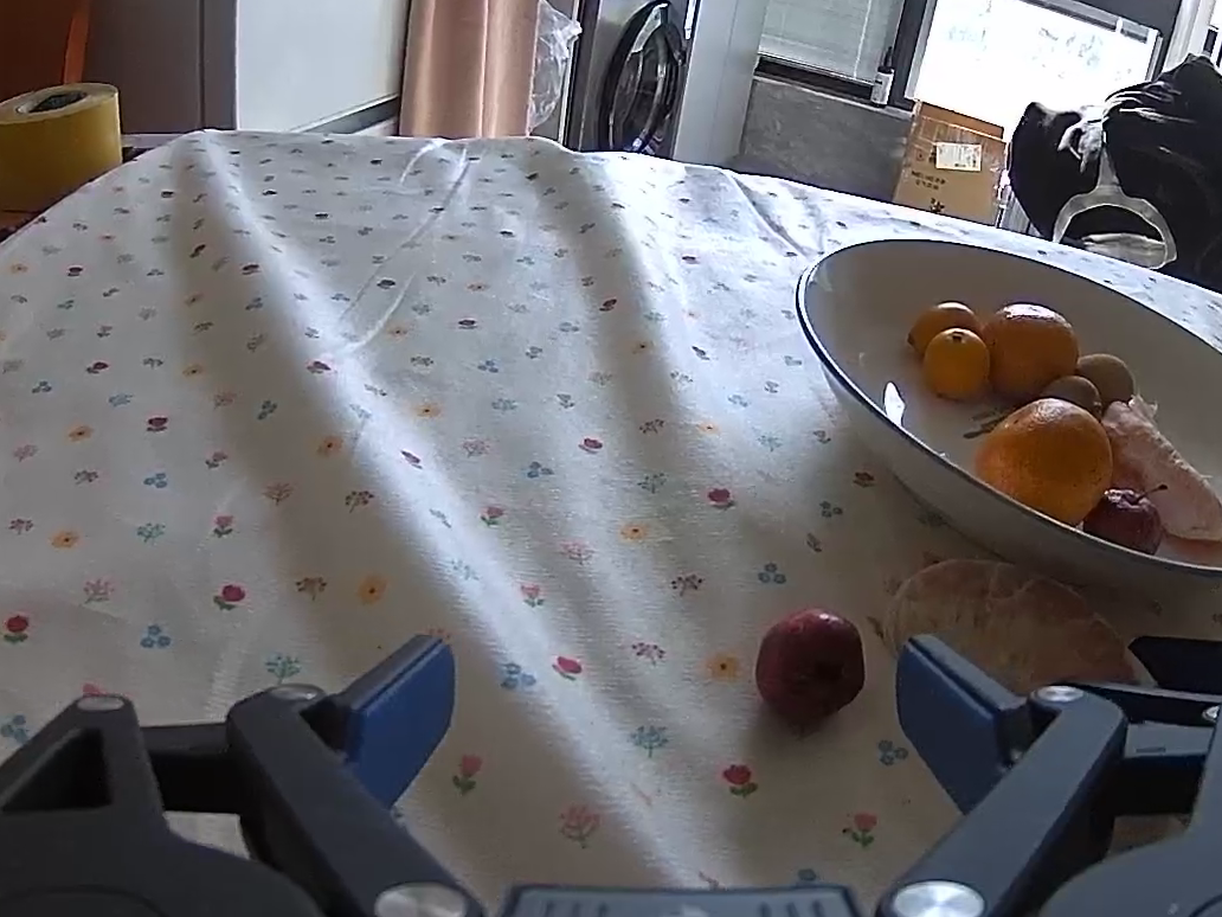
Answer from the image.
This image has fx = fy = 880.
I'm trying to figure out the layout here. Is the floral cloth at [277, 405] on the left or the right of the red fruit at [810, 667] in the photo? left
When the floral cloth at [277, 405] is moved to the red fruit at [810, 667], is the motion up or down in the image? down
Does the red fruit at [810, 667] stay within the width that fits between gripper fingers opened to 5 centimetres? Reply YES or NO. YES
